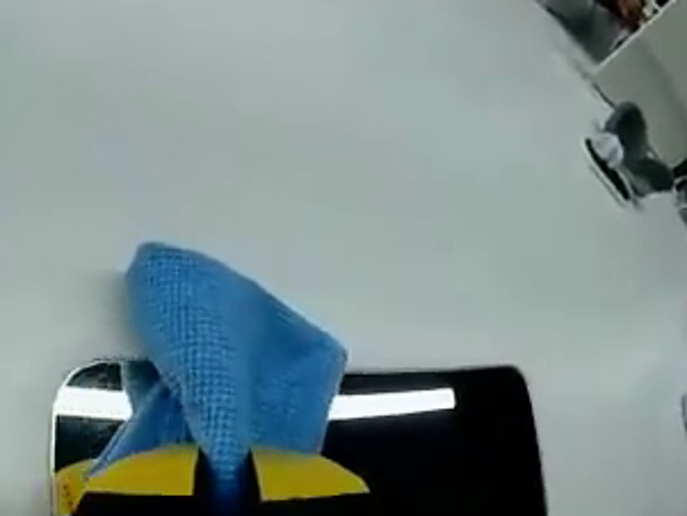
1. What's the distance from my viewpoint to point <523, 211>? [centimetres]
35.3
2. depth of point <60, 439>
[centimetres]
10.7
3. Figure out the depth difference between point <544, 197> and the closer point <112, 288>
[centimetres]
25.7
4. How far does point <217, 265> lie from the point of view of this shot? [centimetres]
14.0
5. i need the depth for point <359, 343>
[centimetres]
19.4
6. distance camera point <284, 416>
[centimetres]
12.8
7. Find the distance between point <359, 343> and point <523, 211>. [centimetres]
21.8
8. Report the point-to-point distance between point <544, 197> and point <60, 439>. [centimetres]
39.6
